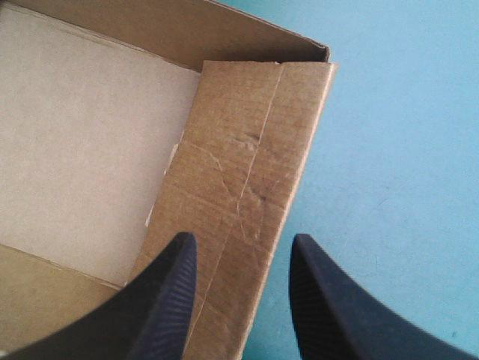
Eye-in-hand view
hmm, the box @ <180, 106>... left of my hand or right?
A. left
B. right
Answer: A
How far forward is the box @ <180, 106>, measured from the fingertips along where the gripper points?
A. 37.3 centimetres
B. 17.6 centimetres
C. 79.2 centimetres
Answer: B
